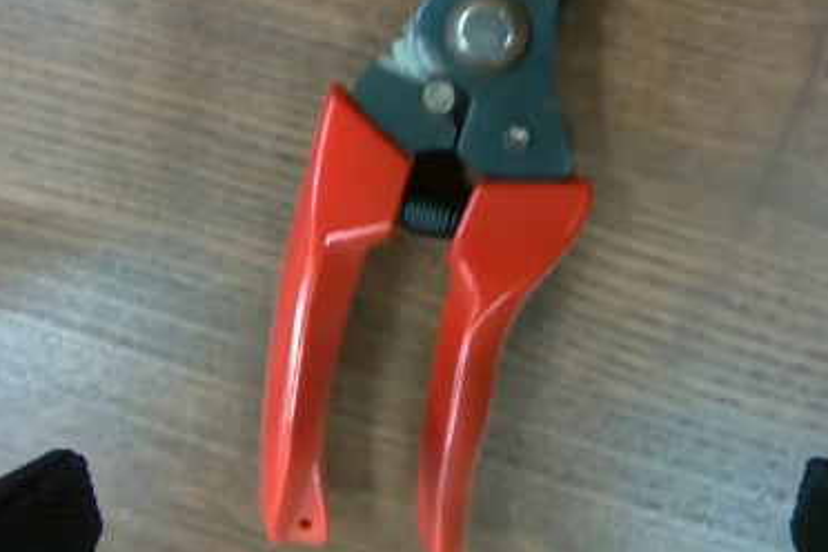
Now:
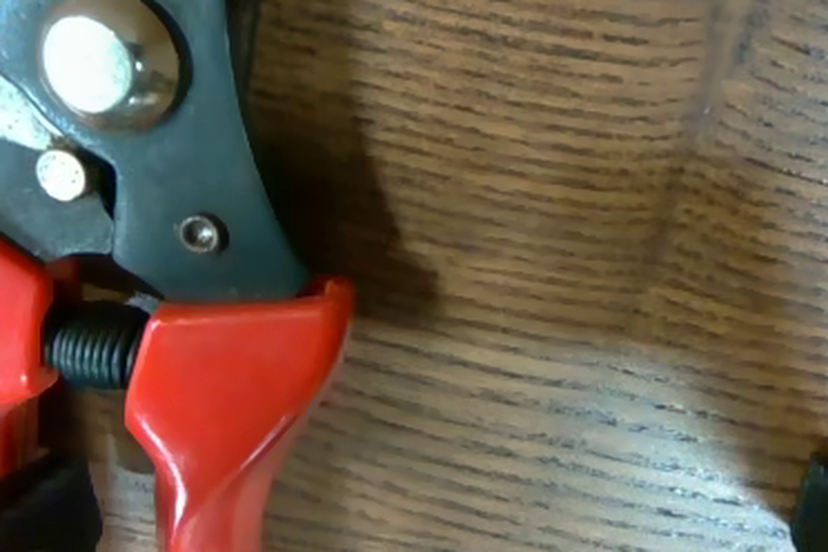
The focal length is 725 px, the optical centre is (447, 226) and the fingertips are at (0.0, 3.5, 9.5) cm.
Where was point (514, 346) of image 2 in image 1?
[670, 244]
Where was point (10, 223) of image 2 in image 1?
[392, 128]
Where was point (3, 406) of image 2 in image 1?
[367, 244]
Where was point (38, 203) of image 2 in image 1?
[414, 117]
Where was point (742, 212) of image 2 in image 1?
[823, 164]
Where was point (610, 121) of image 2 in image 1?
[749, 100]
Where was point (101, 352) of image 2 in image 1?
[436, 213]
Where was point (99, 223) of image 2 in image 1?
[448, 132]
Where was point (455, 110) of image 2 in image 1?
[657, 86]
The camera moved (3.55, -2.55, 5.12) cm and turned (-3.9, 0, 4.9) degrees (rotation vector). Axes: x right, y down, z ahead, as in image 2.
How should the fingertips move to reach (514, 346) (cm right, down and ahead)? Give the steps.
Same point in image 1: (670, 244)
Lens distortion: small
Without the rotation = (670, 244) rotated by (3.9, 0, -4.9) degrees = (669, 176)
Disparity in y = 176 − 346 = -170 px
Pixels from centre = 176 − 226 = -50 px
Depth = (focal length × move down − pixels from centre × move ahead) / disparity = (725 × (-2.55) − (-50) × 5.12) / (-170) = (-1848.75 − (-256)) / (-170) = -1592.75 / (-170) = 9.4 cm
Right of the camera = (x − centre x) × depth / focal length = (514 − 447) × 9.4 / 725 = 0.9 cm
Down from the camera = (y − centre y) × depth / focal length = (346 − 226) × 9.4 / 725 = 1.6 cm
Offset = (right, down, depth) − fingertips = (0.9, 1.6, 9.4) − (0.0, 3.5, 9.5) = (0.9, -1.9, -0.1) cm
Would the fingertips close on that exact spot? no
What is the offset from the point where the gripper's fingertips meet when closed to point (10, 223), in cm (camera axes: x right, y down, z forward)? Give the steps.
Same point in image 1: (392, 128)
Lens distortion: small
Without the rotation = (392, 128) rotated by (3.9, 0, -4.9) degrees = (381, 82)
Disparity in x = 381 − 10 = 371 px
Pixels from centre = 381 − 447 = -66 px
Depth = (focal length × move right − pixels from centre × move ahead) / disparity = (725 × 3.55 − (-66) × 5.12) / 371 = (2573.75 − (-337.92)) / 371 = 2911.67 / 371 = 7.8 cm
Right of the camera = (x − centre x) × depth / focal length = (10 − 447) × 7.8 / 725 = -4.7 cm
Down from the camera = (y − centre y) × depth / focal length = (223 − 226) × 7.8 / 725 = 0.0 cm
Offset = (right, down, depth) − fingertips = (-4.7, 0.0, 7.8) − (0.0, 3.5, 9.5) = (-4.7, -3.5, -1.7) cm
Would the fingertips close on that exact spot? no
